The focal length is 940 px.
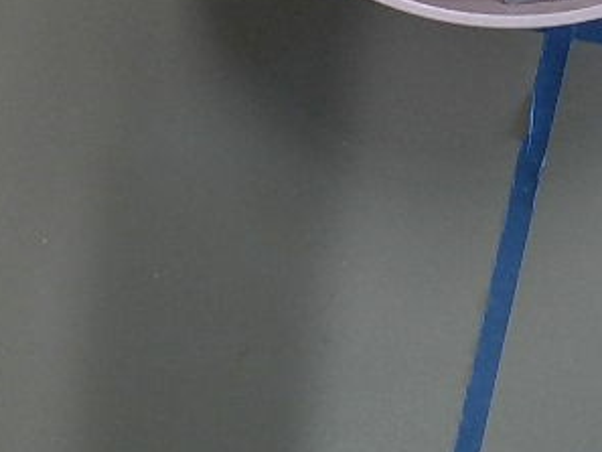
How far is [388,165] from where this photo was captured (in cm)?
36.1

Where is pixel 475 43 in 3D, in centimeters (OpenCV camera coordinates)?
(6.7, -7.0, 35.2)

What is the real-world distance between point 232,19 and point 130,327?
12.8cm

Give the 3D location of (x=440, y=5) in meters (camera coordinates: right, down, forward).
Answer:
(0.042, -0.066, 0.275)

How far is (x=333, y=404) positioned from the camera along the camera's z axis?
374mm

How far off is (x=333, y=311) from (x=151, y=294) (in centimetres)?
7.2

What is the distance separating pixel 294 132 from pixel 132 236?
7.6cm

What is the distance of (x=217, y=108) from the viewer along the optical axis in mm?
367

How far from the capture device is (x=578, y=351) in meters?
0.360

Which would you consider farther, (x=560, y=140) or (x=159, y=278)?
(x=159, y=278)

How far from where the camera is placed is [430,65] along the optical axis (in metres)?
0.355

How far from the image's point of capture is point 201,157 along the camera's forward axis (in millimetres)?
370

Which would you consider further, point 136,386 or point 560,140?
point 136,386

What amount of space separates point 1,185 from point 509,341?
209mm

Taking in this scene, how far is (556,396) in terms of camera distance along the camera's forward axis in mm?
363

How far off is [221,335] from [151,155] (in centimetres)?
7.6

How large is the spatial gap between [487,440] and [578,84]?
0.143 metres

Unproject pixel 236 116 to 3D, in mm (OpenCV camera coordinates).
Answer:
(-25, -43, 367)

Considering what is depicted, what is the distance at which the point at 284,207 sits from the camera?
368 mm

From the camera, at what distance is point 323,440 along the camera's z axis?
37.6 centimetres
